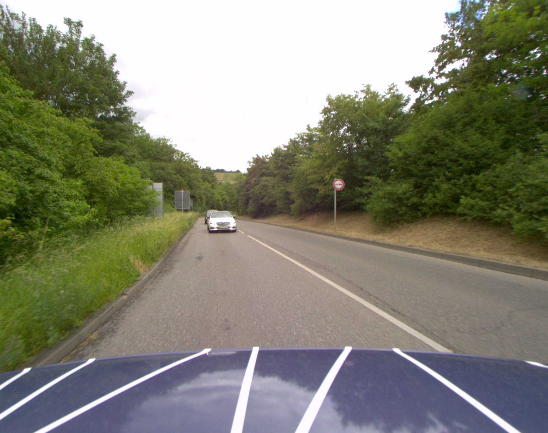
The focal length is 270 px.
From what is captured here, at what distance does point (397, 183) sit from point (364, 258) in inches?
224

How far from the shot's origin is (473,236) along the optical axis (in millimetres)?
9253

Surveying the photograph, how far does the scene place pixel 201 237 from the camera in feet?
52.3

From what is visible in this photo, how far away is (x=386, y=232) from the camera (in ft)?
42.1

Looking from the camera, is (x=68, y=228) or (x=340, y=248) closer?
(x=68, y=228)

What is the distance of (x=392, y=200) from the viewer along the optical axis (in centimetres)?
1232

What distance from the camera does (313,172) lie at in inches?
707

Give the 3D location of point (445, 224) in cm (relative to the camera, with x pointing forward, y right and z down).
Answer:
(1067, 633, 30)

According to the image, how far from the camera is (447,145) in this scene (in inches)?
390

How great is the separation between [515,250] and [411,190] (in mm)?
4588

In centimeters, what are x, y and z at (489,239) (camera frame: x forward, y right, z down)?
(868, 643, 68)

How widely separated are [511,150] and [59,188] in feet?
42.9

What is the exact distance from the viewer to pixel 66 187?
7002 millimetres

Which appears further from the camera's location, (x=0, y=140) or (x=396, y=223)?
(x=396, y=223)

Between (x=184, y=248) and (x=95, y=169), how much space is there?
15.2 feet

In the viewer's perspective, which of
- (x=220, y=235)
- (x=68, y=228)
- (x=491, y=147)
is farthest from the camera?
(x=220, y=235)

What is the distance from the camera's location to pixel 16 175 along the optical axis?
4.82 m

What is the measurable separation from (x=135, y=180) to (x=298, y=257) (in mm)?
10946

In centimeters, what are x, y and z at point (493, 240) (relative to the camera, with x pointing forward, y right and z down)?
(858, 644, 70)

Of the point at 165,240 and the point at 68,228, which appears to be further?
the point at 165,240

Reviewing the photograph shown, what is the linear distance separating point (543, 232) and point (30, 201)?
430 inches

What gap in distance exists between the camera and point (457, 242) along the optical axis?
9.43 meters

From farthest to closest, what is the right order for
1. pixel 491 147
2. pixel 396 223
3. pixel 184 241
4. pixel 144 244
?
1. pixel 184 241
2. pixel 396 223
3. pixel 491 147
4. pixel 144 244
